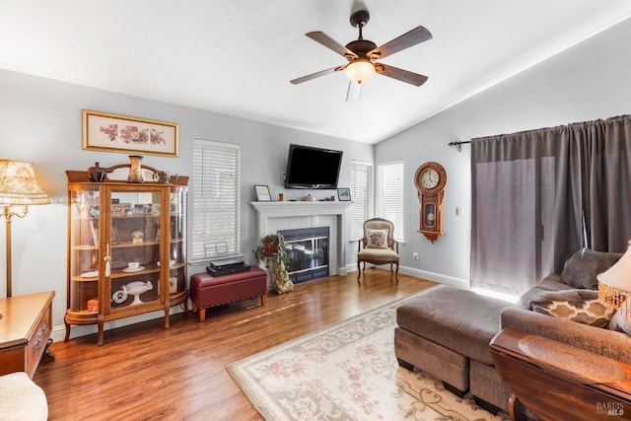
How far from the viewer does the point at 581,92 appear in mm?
3340

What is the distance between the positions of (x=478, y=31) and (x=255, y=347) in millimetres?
3916

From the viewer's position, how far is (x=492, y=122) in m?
4.07

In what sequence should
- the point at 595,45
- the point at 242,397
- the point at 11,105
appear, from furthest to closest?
the point at 595,45
the point at 11,105
the point at 242,397

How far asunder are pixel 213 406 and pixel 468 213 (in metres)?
4.21

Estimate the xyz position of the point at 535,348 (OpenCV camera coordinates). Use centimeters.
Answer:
(119, 74, 149)

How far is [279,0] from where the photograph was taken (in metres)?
2.17

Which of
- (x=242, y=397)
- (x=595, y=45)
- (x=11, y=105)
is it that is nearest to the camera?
(x=242, y=397)

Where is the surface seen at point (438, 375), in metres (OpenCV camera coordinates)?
(0.93, 1.25, 2.10)

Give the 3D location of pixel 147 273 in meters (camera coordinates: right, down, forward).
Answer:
(-1.86, 0.70, 3.06)

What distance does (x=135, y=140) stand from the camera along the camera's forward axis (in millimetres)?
3131

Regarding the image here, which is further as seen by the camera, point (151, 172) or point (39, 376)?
point (151, 172)

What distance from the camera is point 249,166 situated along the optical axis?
4035 mm

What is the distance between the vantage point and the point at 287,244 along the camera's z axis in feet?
15.0

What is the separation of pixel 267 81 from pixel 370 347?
10.1 feet

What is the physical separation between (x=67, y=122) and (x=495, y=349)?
4056 mm

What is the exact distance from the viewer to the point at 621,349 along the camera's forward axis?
4.46 ft

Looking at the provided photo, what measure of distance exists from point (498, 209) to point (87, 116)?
17.0 ft

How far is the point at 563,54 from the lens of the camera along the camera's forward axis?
3459 mm

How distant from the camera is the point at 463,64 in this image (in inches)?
134

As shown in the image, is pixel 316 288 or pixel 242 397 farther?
pixel 316 288

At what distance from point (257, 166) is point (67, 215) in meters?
2.23

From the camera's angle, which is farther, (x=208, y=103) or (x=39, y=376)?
(x=208, y=103)
